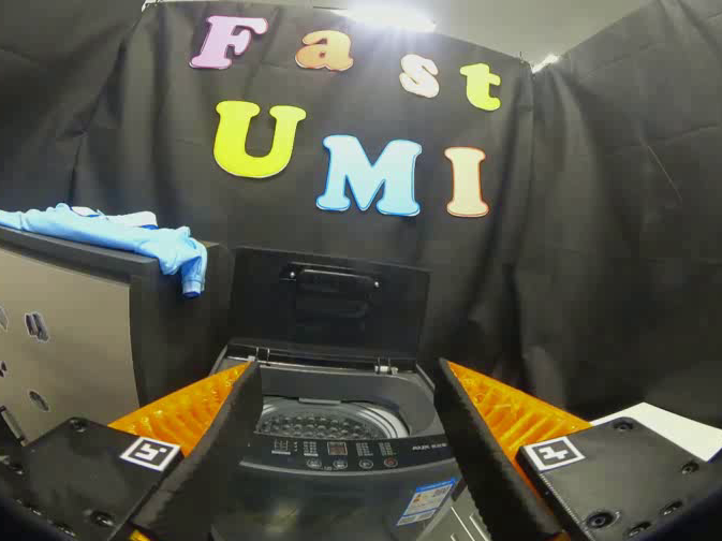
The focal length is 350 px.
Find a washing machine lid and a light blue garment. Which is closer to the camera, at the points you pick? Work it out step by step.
Washing machine lid: pixel (317, 304), depth ≈ 62.5 cm
Light blue garment: pixel (102, 229), depth ≈ 35.4 cm
Depths: 35.4 < 62.5
Closer: light blue garment
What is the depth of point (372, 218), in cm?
117.7
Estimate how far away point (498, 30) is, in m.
2.340
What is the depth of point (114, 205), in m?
0.965
